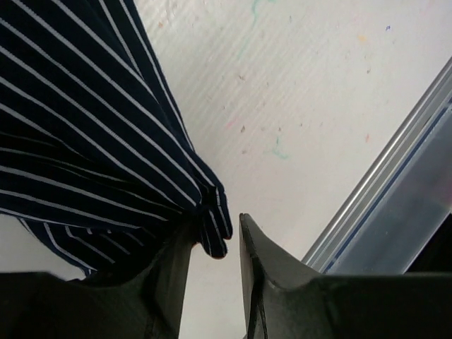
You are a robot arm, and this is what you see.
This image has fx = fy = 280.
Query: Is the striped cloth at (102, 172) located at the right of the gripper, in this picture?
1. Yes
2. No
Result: 2
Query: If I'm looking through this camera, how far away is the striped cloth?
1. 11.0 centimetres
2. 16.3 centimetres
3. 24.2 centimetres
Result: 1
